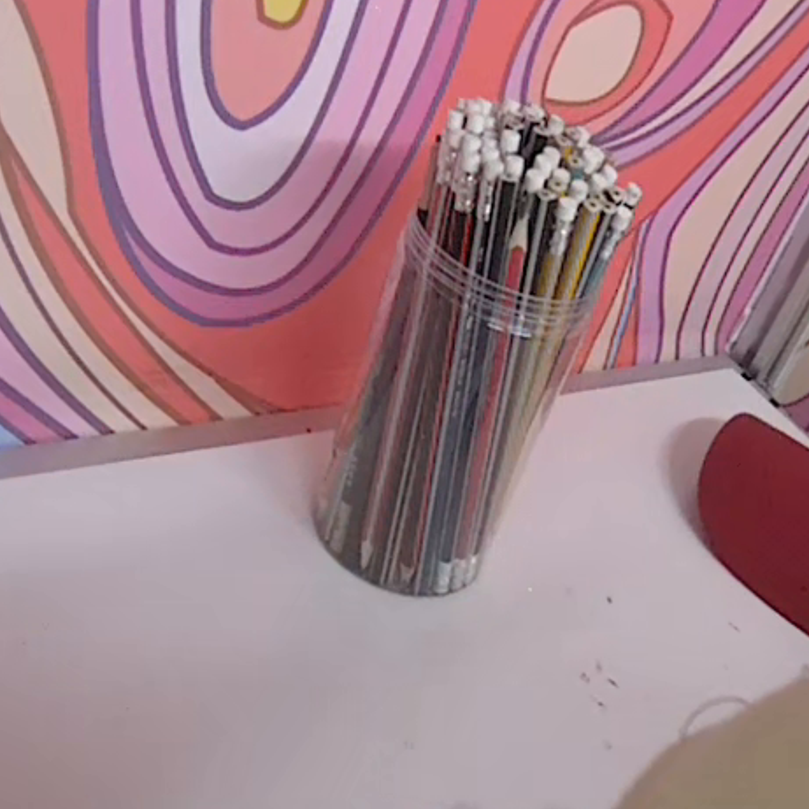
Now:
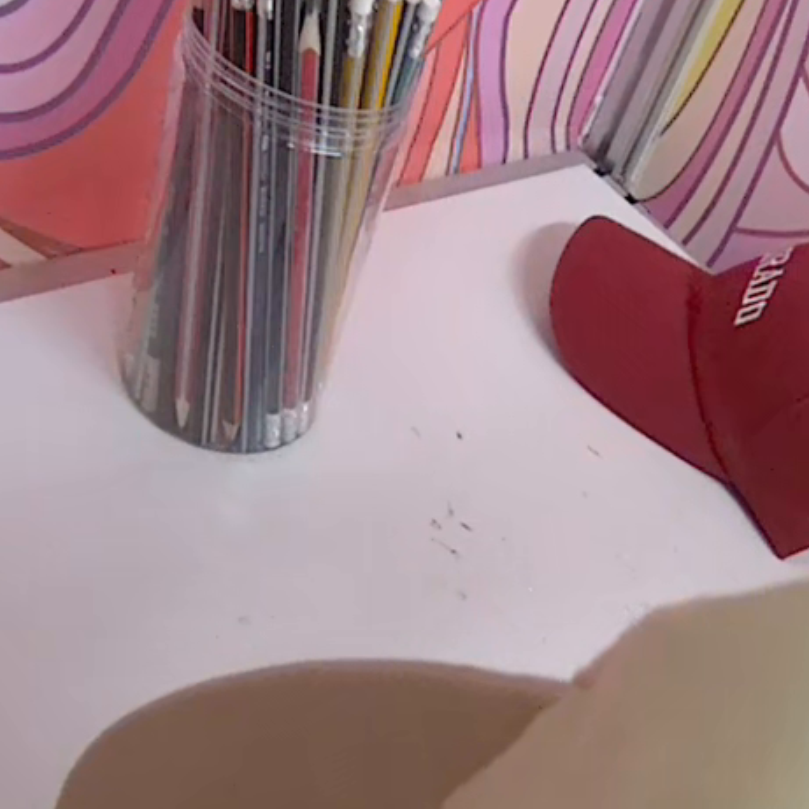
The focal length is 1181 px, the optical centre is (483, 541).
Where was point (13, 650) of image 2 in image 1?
[207, 747]
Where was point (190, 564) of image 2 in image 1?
[363, 689]
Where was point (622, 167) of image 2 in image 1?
[766, 373]
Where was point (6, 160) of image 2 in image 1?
[234, 328]
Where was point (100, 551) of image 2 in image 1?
[286, 670]
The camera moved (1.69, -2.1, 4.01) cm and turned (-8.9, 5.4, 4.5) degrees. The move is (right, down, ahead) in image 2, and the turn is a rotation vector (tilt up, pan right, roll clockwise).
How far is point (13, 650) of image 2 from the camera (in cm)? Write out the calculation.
Match in image 1: (207, 747)
Lens distortion: small, but non-square pixels can throw off triangulation
Estimated depth ≈ 39.6 cm
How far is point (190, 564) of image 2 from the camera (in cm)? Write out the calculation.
Match in image 1: (363, 689)
Lens distortion: small, but non-square pixels can throw off triangulation
Estimated depth ≈ 44.6 cm
